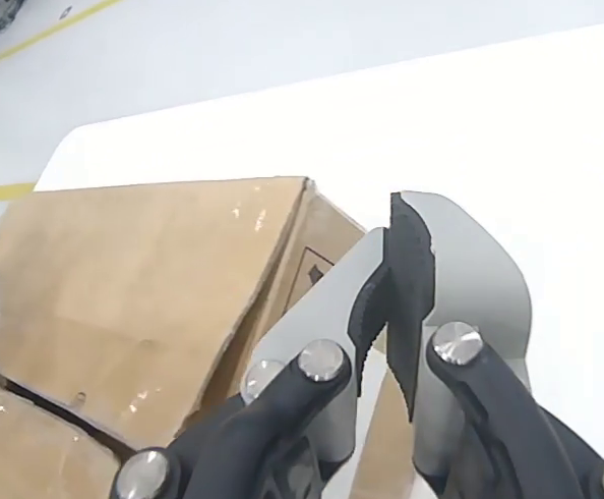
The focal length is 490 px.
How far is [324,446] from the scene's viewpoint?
8.8cm

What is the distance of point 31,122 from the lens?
3.083m

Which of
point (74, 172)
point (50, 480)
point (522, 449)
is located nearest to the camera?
point (522, 449)

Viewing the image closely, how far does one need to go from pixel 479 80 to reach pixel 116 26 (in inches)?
120.00

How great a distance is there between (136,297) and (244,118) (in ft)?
1.236

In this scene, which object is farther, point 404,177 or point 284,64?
point 284,64

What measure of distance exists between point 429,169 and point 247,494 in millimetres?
336

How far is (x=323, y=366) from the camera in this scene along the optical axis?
8.6cm

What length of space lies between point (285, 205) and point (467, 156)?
20.3cm

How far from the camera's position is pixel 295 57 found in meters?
1.720

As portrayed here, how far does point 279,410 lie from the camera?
0.265ft

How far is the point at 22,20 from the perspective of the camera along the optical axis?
171.94 inches

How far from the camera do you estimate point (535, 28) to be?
3.677 feet

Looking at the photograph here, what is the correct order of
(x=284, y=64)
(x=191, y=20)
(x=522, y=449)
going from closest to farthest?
(x=522, y=449) → (x=284, y=64) → (x=191, y=20)

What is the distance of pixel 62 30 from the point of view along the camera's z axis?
139.33 inches

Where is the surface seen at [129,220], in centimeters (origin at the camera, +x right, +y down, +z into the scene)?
(-9.2, -1.6, 28.3)

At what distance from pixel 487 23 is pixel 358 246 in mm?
1347

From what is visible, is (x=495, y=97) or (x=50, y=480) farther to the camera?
(x=495, y=97)

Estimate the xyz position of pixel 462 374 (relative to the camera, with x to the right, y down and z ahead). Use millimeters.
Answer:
(26, 21, 79)

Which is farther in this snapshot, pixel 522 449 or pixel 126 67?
pixel 126 67

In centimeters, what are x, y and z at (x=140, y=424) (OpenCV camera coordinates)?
(-5.9, 6.4, 19.5)

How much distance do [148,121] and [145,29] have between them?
7.323 ft

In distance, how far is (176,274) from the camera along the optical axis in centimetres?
23.2
